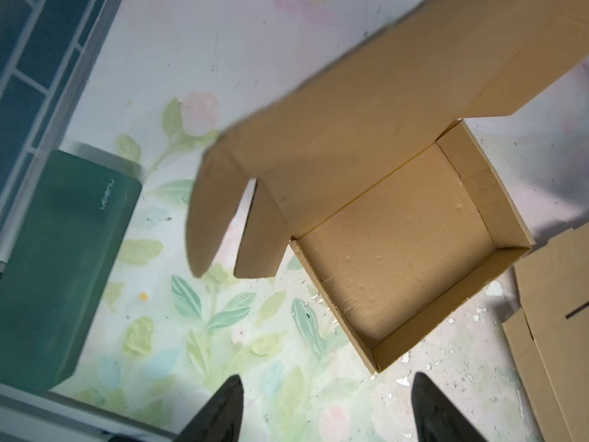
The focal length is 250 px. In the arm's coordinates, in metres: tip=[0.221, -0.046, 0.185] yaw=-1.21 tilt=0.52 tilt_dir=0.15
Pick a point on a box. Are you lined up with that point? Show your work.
Box: pixel (380, 188)
Going straight down, the gripper lands at: (303, 298)
Gap right in the image ≈ 0.086 m
Gap up in the image ≈ 0.113 m
Image right, in the arm's axes = (cos(yaw), sin(yaw)) = (cos(-1.21), sin(-1.21)) = (0.353, -0.936)
Image up, in the arm's axes = (-sin(yaw), cos(yaw)) = (0.936, 0.353)
Move = gap right × image right + gap up × image up = 0.086 × (0.353, -0.936) + 0.113 × (0.936, 0.353) = (0.136, -0.041) m
Target = tip + move = (0.221, -0.046) + (0.136, -0.041) = (0.357, -0.087) m
Distance to move = √(0.136² + (-0.041)²) = 0.142 m
Lined up (within 0.02 m)? 0.142 ≥ 0.02, so no
